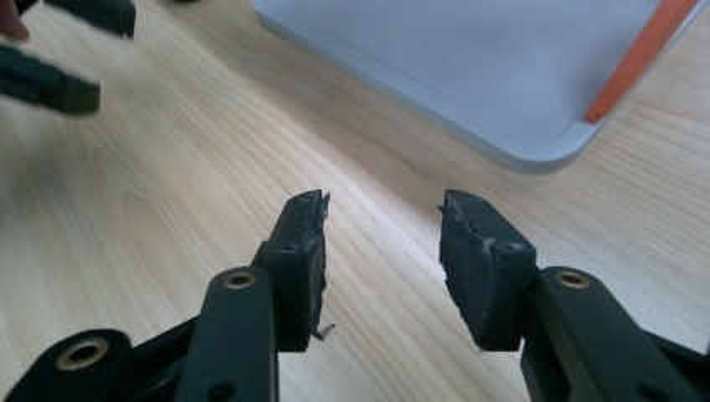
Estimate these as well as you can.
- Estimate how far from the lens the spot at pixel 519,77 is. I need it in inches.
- About 6.8 inches
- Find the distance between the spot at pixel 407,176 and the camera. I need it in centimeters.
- About 18.1 centimeters
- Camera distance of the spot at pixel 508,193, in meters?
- About 0.164 meters
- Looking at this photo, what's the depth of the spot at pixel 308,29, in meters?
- About 0.229 meters
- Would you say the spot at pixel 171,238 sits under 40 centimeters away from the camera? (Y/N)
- Y
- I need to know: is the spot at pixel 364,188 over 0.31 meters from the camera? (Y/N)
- N
